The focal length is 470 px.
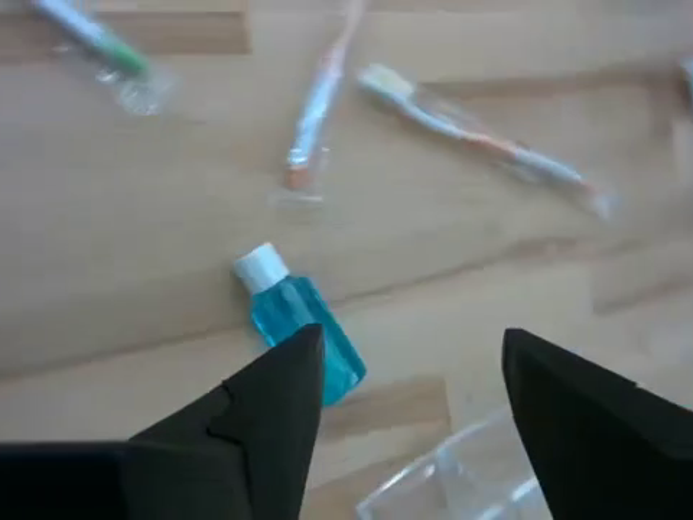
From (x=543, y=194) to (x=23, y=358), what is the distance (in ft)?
1.018

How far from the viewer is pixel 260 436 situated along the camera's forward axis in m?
0.065

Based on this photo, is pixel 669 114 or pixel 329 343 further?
pixel 669 114

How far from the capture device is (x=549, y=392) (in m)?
0.082

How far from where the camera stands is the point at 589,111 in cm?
32.7

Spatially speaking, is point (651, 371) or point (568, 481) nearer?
point (568, 481)

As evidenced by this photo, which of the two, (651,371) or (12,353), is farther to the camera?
(651,371)

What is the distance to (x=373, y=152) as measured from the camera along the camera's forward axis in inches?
10.78

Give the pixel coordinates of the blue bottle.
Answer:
[296, 319]

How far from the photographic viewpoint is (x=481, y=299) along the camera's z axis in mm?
296

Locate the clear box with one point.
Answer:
(462, 471)

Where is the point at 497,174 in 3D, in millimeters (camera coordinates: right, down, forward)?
(99, -56, 300)

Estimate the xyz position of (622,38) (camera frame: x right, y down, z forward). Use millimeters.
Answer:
(208, -167, 338)

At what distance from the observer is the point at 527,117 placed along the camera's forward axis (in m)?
0.310

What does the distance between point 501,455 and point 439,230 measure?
154 millimetres

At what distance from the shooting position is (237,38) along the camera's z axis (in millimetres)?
252

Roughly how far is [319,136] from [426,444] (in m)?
0.194

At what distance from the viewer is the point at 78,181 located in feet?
0.749

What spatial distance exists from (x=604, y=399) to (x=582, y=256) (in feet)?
0.938
